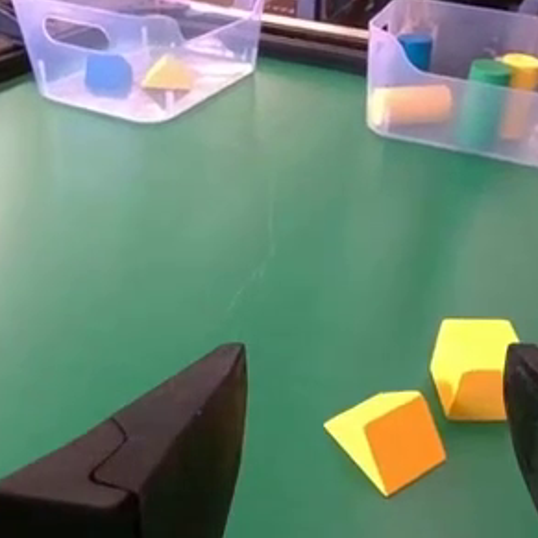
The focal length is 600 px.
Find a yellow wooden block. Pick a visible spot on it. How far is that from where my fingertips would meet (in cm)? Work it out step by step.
Where the fingertips would meet: at (383, 375), depth ≈ 11.0 cm
Yellow wooden block: at (387, 433), depth ≈ 21.8 cm
Forward = object depth - fingertip depth = 21.8 - 11.0 = 10.8 cm
Right of the fingertips ≈ 1.1 cm
Down from the fingertips ≈ 4.0 cm
Total distance = sqrt(forward^2 + right^2 + down^2) = sqrt(10.8^2 + 1.1^2 + 4.0^2) = 11.6 cm
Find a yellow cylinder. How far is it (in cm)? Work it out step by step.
Location: (403, 106)
Edges: (368, 108), (451, 103)
Apparent size = sqrt((451 - 368)^2 + (108 - 103)^2) = 83 px
Physical size ≈ 6.6 cm
Distance = focal length * physical size / apparent size = 600 * 6.6 / 83 = 47.7 cm
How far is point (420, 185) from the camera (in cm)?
42.0
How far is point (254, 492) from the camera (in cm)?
21.4
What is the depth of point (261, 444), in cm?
23.2
